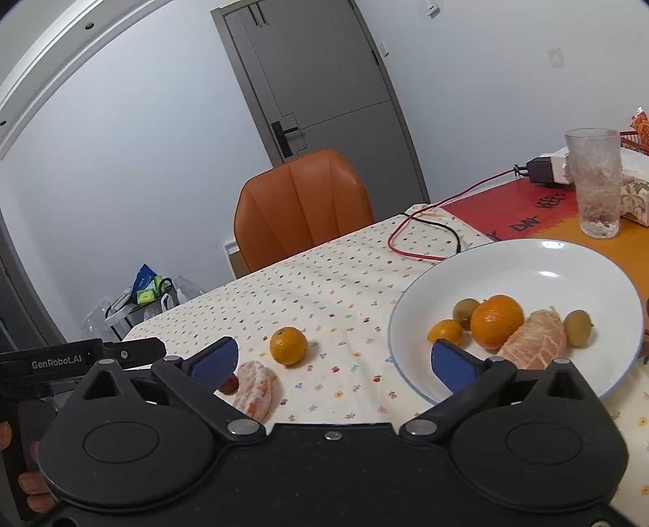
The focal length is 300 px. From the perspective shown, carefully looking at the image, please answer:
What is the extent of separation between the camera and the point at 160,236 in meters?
1.889

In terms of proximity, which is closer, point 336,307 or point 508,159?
point 336,307

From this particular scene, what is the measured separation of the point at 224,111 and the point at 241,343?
177.3cm

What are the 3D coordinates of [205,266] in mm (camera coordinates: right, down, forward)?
(-909, -6, 2008)

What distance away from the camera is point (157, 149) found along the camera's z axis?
1.668m

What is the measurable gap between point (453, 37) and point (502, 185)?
30.56 inches

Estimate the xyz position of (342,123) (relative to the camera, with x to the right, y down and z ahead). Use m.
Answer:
(0.056, -0.909, 1.762)

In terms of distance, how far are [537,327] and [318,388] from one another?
190 mm

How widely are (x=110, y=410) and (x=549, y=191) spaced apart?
1.992ft

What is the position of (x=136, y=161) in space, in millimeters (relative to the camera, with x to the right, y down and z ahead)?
(-1362, -728, 1666)

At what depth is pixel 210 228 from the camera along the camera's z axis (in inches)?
75.68

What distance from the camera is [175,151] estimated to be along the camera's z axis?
5.558ft

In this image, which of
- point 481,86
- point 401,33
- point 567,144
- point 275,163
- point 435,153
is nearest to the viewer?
point 567,144

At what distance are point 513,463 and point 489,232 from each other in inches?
16.18

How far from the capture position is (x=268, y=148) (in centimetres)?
176.8

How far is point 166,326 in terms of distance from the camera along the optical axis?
1.725 ft

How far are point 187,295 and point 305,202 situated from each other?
114.0 cm

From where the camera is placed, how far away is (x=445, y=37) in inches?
34.68

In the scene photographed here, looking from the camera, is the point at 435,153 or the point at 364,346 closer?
the point at 364,346

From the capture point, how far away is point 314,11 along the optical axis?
143.4 centimetres

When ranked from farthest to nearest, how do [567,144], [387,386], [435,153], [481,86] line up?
[435,153] → [481,86] → [567,144] → [387,386]

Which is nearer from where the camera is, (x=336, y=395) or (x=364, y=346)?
(x=336, y=395)

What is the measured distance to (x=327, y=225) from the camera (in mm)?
1057
